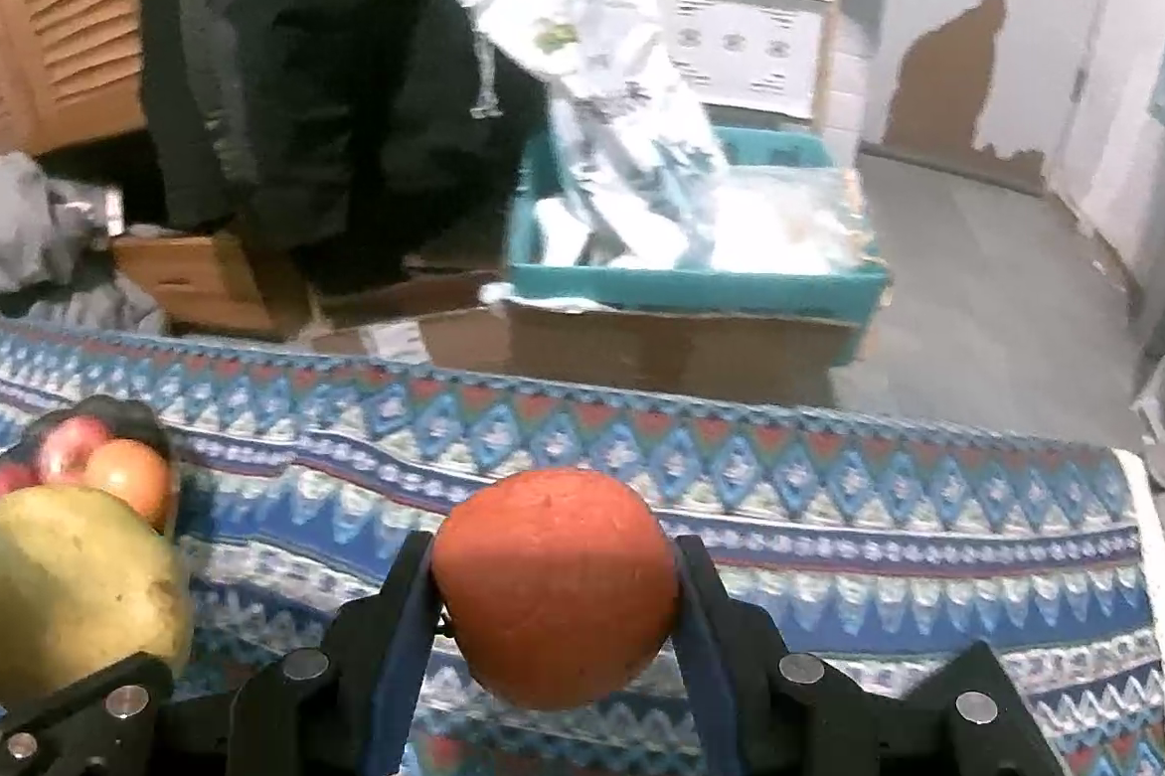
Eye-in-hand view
Loading items starting from the right side of the image, is the reddish-brown round fruit at (67, 447) loaded after or before the orange-red fruit at (553, 568)?
=> after
If a portrait-mode effect kept the foreground crisp and blurred the background, which of the orange-red fruit at (553, 568) or the reddish-brown round fruit at (67, 447) would end up sharper?
=> the orange-red fruit
If this photo were mirrored by mistake, on which side of the reddish-brown round fruit at (67, 447) would the orange-red fruit at (553, 568) appear, right or left?
=> left
Were the two exactly the same model, which would appear tinier in this gripper's view, the orange-red fruit at (553, 568) or the reddish-brown round fruit at (67, 447)?
=> the reddish-brown round fruit
